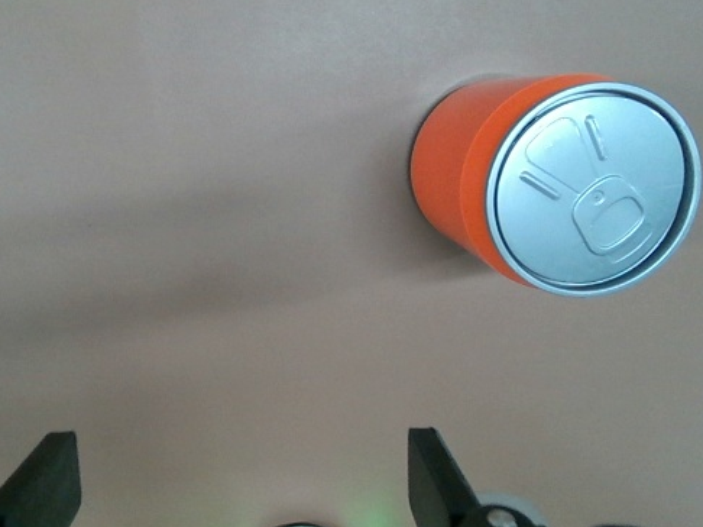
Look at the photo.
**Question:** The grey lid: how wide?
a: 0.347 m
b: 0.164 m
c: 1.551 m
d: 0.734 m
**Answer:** b

